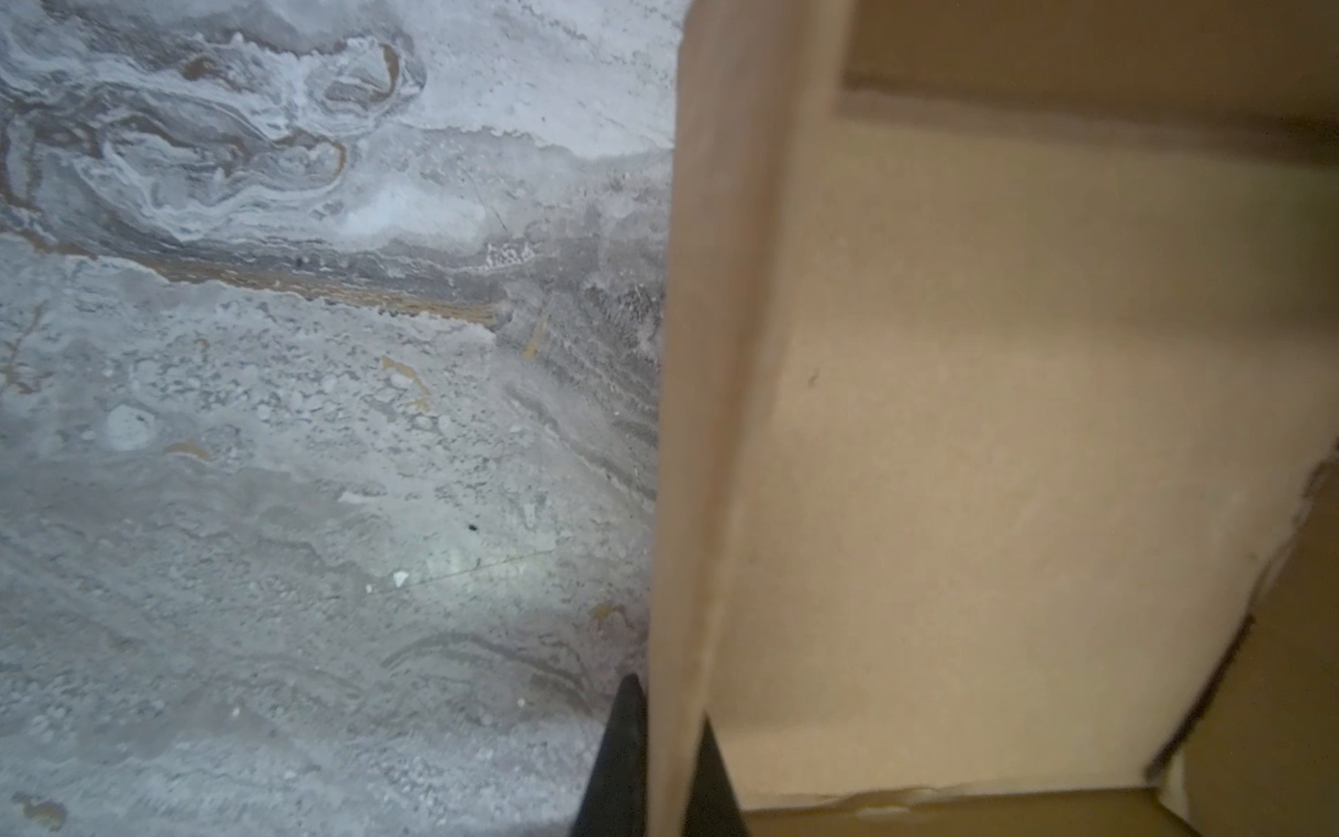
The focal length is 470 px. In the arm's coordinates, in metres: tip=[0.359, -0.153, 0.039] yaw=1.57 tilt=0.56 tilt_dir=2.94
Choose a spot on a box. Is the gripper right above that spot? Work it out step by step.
Box: at (1001, 396)
Where the gripper would land: (645, 645)
Gap right in the picture ≈ 0.094 m
Gap up in the picture ≈ 0.060 m
Picture right, in the arm's axes = (cos(yaw), sin(yaw)) = (cos(1.57), sin(1.57)) = (0.001, 1.000)
Picture up, in the arm's axes = (-sin(yaw), cos(yaw)) = (-1.000, 0.001)
Move = gap right × picture right + gap up × picture up = 0.094 × (0.001, 1.000) + 0.060 × (-1.000, 0.001) = (-0.060, 0.094) m
Target = tip + move = (0.359, -0.153) + (-0.060, 0.094) = (0.299, -0.059) m
Length of the move = √((-0.060)² + 0.094²) = 0.112 m
Lined up (within 0.02 m)? 0.112 ≥ 0.02, so no
